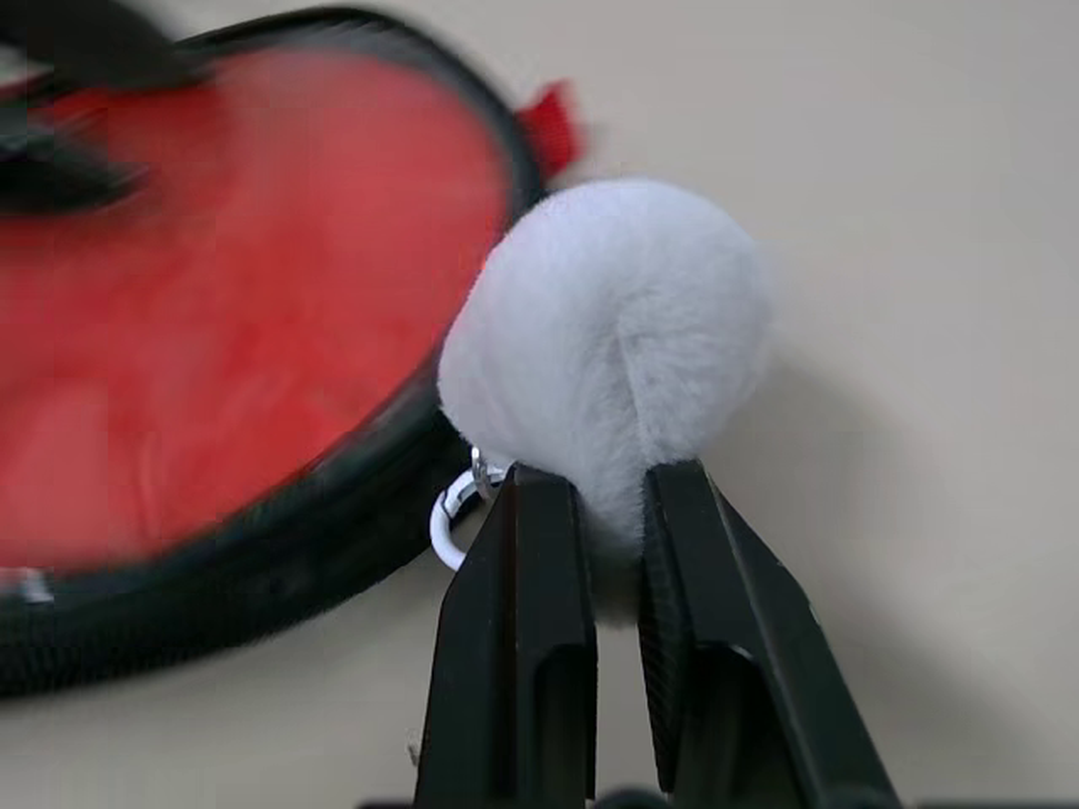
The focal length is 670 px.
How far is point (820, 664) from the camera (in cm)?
6.1
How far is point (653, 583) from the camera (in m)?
0.069
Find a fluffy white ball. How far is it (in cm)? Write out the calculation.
Location: (606, 353)
Opposite edges: (525, 463), (706, 199)
Apparent size = √((706 - 525)² + (463 - 199)²) = 320 px
Physical size ≈ 4.0 cm
Depth = focal length × physical size / apparent size = 670 × 4.0 / 320 = 8.4 cm
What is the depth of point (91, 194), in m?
0.172
